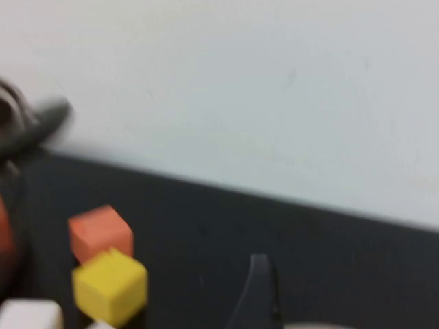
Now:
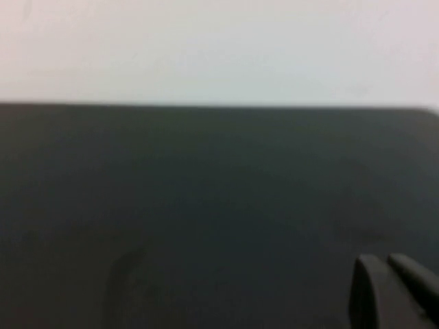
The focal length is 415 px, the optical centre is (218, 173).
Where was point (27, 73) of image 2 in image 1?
[253, 163]
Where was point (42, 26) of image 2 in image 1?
[292, 110]
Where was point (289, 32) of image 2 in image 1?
out of view
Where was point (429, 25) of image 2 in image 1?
out of view
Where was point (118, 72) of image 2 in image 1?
[379, 185]
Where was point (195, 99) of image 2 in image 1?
out of view
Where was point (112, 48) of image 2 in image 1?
[383, 152]
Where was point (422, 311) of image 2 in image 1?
on the gripper
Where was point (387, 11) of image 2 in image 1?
out of view
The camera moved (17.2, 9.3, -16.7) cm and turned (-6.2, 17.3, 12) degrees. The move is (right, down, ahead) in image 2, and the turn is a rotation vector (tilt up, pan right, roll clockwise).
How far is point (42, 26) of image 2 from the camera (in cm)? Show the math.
Match in image 1: (292, 110)
Lens distortion: small
With the camera's turn undone = (292, 110) rotated by (6.2, -17.3, -12) degrees = (147, 62)
Shift in x = 147 - 42 = 105 px
Pixels from centre = 147 - 218 = -71 px
Depth = (focal length · move right - pixels from centre · move ahead) / shift = (415 · 17.2 - (-71) · (-16.7)) / 105 = (7138 - 1185.7) / 105 = 5952.3 / 105 = 56.7 cm
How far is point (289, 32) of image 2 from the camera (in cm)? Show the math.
Match in image 1: out of view, so can't triangulate
Estimated depth ≈ 58.8 cm
